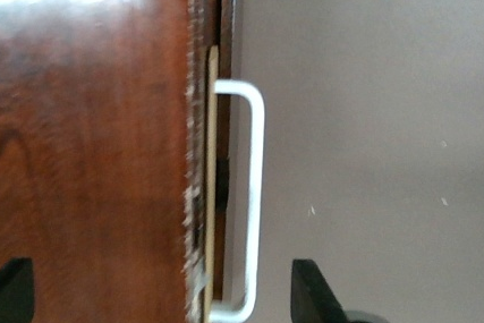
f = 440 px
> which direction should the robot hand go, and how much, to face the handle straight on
Right: 3.4 cm / down: 8.3 cm
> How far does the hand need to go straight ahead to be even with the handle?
12.5 cm
